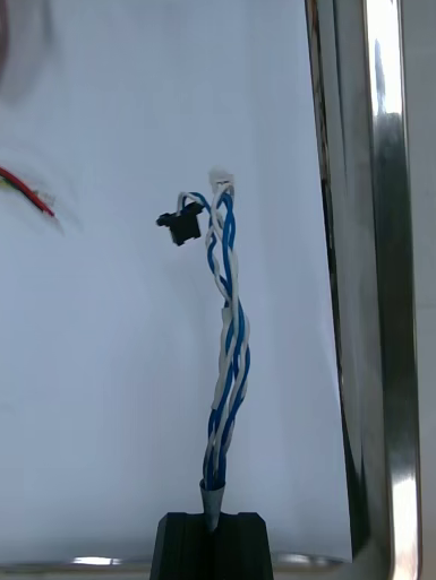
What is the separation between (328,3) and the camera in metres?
0.157

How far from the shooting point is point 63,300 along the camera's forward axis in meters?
0.191

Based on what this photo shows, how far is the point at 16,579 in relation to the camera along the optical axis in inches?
7.87

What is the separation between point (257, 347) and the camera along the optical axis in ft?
0.610

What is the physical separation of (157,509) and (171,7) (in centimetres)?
21.0

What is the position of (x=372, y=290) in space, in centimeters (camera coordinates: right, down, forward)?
(5.3, 0.0, 15.5)

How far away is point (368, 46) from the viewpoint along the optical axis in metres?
0.141

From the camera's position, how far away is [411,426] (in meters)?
0.153

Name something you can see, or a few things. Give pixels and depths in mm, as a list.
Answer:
- metal tray [389,286]: 150 mm
- small black plug [180,225]: 181 mm

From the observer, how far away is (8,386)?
198mm

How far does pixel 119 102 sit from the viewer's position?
0.586ft

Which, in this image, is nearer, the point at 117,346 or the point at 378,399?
the point at 378,399

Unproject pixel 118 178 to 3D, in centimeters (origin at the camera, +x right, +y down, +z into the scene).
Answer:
(-4.0, -4.5, 18.2)

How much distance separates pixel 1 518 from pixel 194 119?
202 millimetres

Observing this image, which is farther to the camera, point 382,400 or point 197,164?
point 197,164

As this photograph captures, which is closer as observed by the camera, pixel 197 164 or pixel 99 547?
pixel 197 164

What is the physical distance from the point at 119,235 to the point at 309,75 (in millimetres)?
96

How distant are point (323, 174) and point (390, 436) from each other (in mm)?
100
